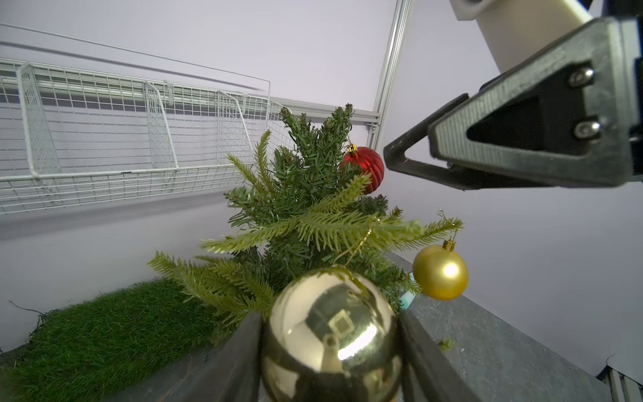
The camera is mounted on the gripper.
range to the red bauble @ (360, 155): 10.6 inches
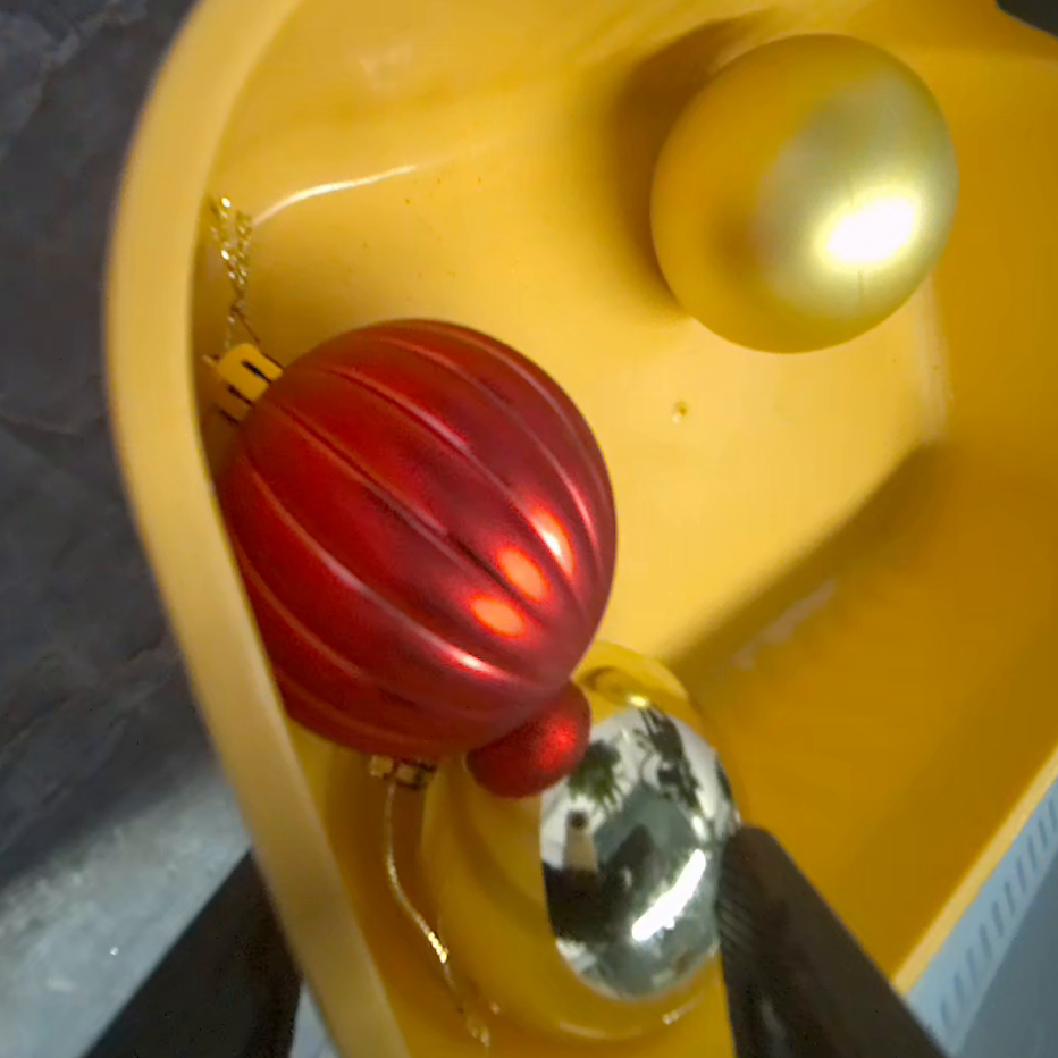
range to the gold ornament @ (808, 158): 5.3 inches
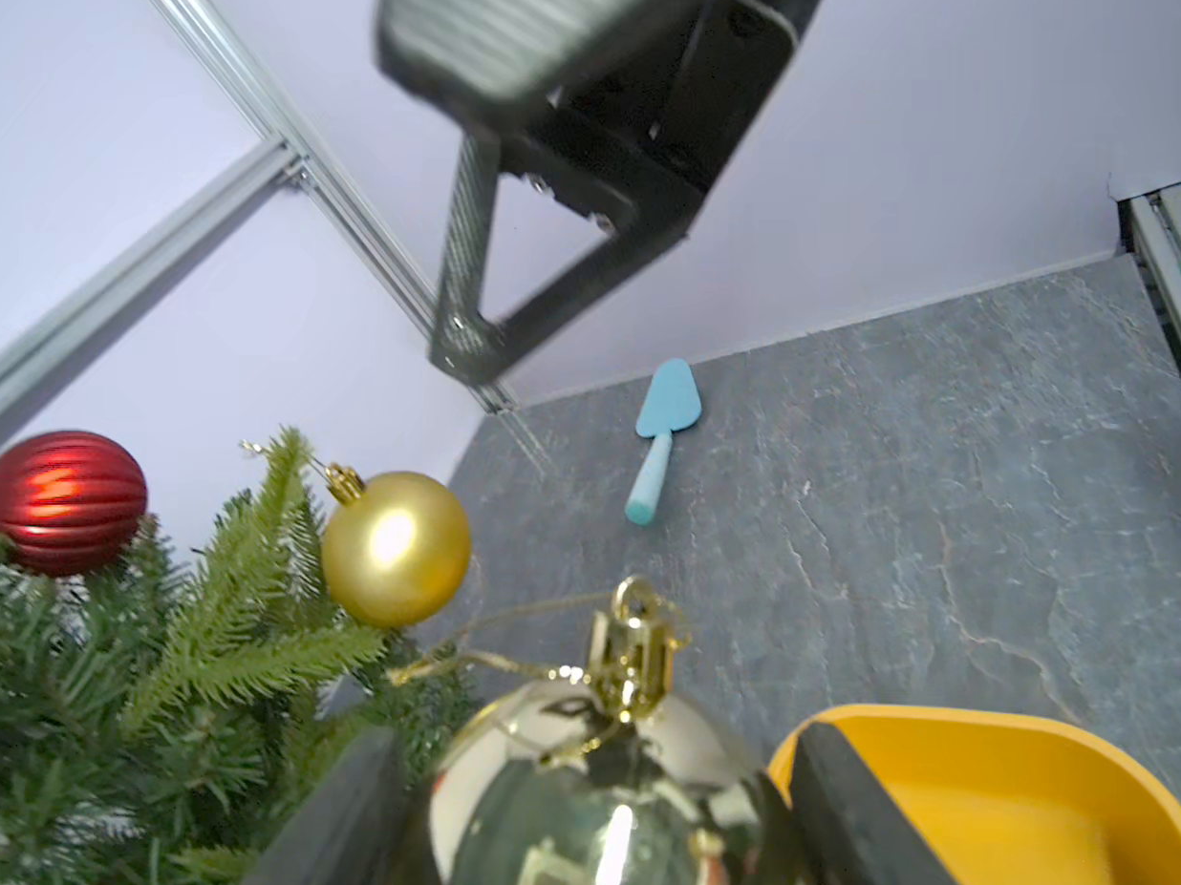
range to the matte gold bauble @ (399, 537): 9.6 inches
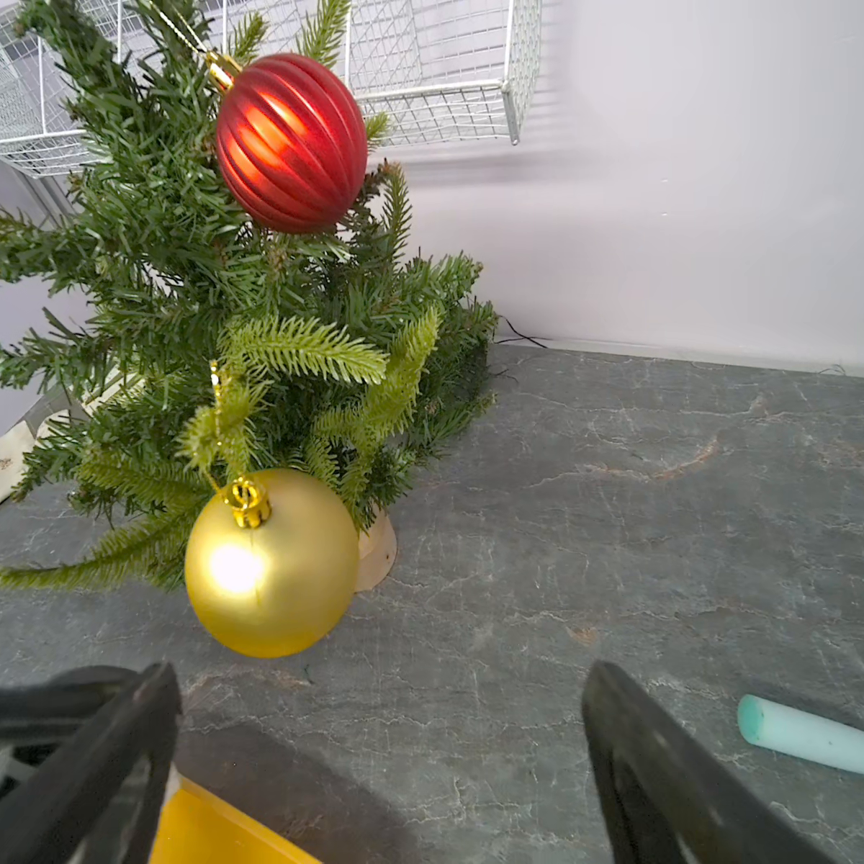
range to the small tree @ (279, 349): 7.8 inches
